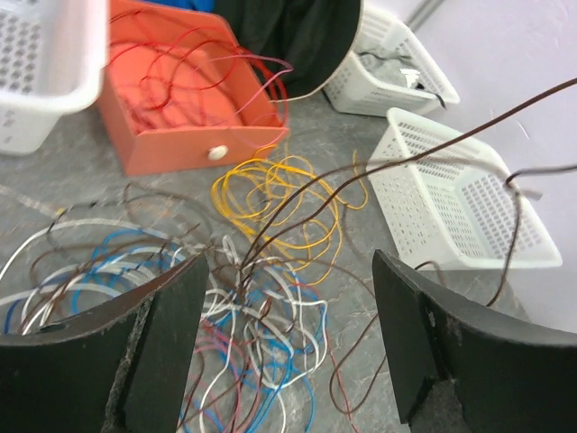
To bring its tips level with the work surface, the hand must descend 0.197 m.
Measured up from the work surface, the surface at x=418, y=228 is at 0.063 m.
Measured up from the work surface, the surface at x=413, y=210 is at 0.070 m.
